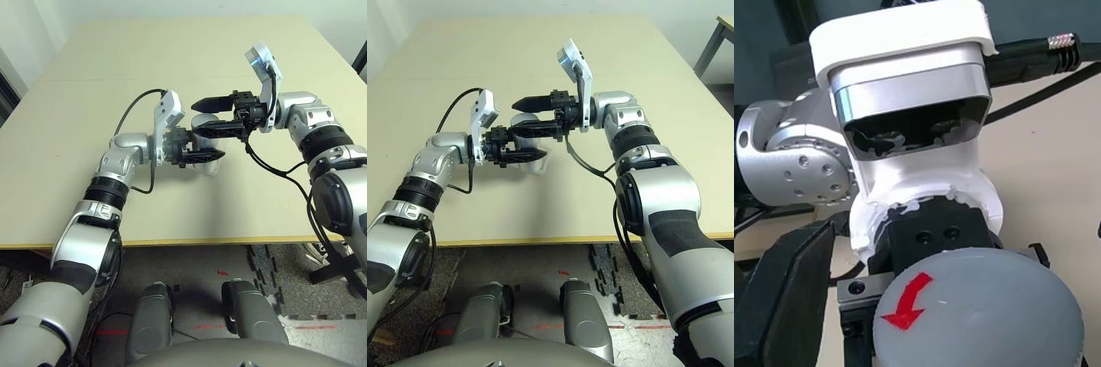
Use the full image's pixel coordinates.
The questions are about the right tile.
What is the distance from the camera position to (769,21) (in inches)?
48.15

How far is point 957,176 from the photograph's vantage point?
0.182 meters

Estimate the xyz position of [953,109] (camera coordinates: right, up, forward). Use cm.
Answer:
(1.1, 2.2, 13.7)

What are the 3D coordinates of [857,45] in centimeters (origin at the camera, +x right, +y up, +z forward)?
(-1.7, 3.8, 12.9)

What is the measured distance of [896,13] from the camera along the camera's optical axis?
0.132 meters

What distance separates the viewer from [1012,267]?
110 mm

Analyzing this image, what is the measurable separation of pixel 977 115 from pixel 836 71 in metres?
0.046

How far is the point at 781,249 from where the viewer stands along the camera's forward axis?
0.339 feet

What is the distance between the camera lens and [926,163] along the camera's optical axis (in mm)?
176

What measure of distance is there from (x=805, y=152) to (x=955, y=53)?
0.357ft

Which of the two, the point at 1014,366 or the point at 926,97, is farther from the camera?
the point at 926,97

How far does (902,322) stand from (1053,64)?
0.104m

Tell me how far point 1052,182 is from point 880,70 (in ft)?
1.078

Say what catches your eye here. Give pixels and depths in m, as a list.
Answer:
- cap [978, 327]: 0.099 m

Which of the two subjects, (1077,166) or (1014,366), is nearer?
(1014,366)

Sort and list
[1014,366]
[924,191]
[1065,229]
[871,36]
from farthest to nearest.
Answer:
[1065,229]
[924,191]
[871,36]
[1014,366]

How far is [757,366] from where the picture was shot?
0.076 m

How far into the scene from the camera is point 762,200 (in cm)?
24.5
